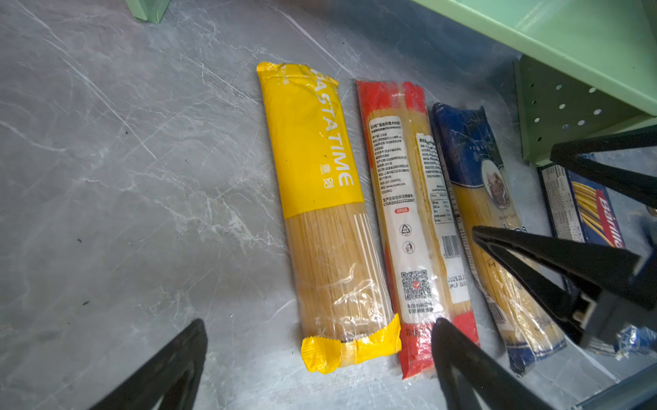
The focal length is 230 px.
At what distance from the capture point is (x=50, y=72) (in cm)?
20.2

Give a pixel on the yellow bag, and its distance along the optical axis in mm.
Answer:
(320, 199), 204 mm

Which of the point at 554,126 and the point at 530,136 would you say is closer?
the point at 554,126

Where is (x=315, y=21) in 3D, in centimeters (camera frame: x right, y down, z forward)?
(-0.6, -21.4, 29.3)

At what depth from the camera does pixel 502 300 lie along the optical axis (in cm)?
23.6

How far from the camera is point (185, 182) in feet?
0.684

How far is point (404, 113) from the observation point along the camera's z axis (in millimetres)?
252

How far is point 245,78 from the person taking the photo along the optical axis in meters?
0.249

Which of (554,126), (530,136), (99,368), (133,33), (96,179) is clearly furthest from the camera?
(530,136)

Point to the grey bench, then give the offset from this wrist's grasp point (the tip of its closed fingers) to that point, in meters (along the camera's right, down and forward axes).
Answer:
(106, 178), offset (-0.179, -0.068, 0.100)

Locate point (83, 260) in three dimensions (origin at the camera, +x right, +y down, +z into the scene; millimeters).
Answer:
(-182, 43, 177)

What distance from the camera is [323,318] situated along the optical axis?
0.613ft

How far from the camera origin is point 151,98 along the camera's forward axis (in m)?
0.218

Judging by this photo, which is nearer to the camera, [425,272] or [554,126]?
[425,272]

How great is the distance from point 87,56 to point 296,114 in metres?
0.199

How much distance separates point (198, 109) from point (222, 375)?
0.223 metres

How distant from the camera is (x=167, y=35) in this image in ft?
0.780

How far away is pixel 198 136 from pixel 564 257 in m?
0.278

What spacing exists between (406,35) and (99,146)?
0.383 m

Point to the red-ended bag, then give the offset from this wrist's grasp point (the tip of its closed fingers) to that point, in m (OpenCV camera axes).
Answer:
(409, 212), offset (0.087, -0.040, 0.128)

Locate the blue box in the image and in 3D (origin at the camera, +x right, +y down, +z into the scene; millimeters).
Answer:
(582, 209), at (322, 10, 282)
